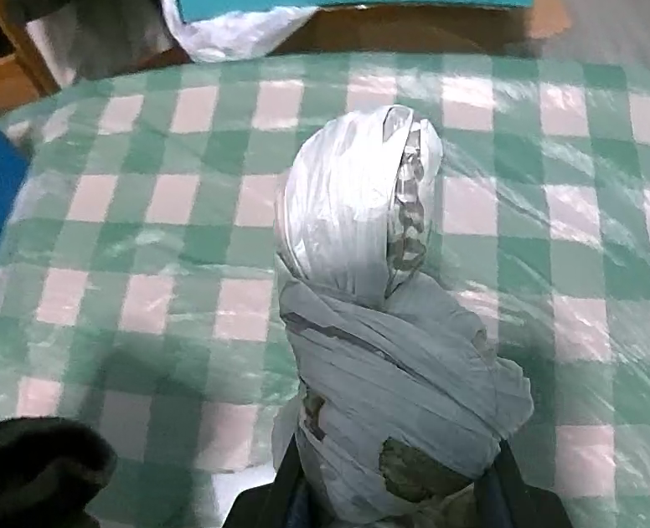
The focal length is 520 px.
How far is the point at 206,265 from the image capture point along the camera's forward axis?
29.2 cm

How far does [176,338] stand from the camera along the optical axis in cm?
27.5

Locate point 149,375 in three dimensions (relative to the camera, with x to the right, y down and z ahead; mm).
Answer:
(-97, 58, 267)

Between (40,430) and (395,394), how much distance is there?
123 millimetres

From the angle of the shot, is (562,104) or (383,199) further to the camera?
(562,104)

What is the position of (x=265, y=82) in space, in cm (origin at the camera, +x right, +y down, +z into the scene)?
(-4.2, -12.2, 33.2)

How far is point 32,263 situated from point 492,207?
28.7 centimetres

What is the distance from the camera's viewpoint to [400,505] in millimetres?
94

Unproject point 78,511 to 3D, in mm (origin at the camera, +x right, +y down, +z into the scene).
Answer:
(-87, 80, 146)

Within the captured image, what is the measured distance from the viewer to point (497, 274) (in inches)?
10.34

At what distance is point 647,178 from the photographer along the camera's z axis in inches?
10.31

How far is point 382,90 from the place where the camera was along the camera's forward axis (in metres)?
0.313

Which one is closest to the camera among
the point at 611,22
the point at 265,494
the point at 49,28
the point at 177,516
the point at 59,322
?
the point at 265,494

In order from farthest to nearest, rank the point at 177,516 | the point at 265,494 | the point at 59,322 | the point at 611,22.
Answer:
the point at 611,22
the point at 59,322
the point at 177,516
the point at 265,494

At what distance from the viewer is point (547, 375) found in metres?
0.234

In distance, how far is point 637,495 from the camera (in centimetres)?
19.3

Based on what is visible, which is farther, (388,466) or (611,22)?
(611,22)

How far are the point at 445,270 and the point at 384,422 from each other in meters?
0.185

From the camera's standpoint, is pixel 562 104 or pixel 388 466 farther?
pixel 562 104

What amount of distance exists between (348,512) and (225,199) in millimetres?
240

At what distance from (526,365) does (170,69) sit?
31.1cm

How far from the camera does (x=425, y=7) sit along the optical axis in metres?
0.461
